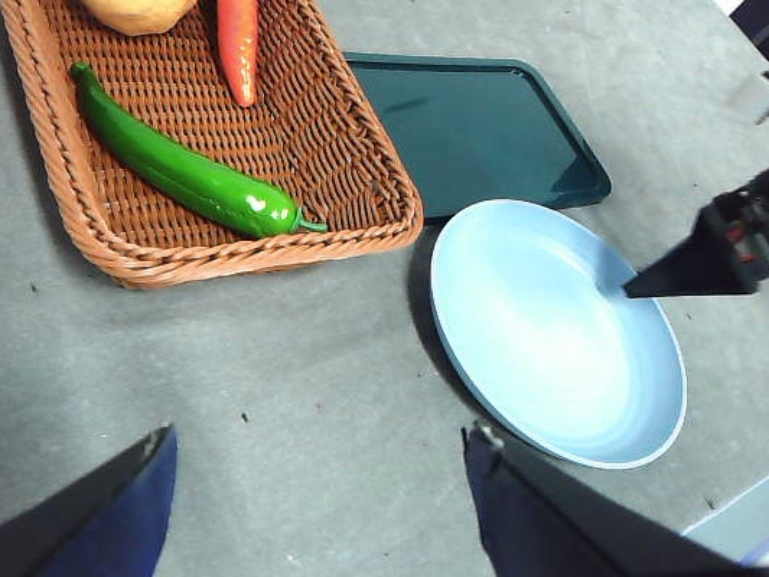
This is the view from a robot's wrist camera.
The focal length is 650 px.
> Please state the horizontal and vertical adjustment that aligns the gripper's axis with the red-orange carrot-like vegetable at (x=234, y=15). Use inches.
left: 2; up: 4
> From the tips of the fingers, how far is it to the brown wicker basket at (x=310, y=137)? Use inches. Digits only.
13
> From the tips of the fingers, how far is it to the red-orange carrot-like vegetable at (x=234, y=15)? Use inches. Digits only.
15
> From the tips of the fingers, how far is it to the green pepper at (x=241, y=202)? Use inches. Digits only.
9
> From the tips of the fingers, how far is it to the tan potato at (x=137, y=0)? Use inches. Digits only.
14
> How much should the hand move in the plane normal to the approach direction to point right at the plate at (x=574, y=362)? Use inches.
right: 7; down: 5
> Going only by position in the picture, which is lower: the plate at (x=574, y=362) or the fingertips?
the fingertips
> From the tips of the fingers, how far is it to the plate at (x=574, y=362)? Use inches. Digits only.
14
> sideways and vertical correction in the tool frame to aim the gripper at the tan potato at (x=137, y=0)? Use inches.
left: 4; up: 4
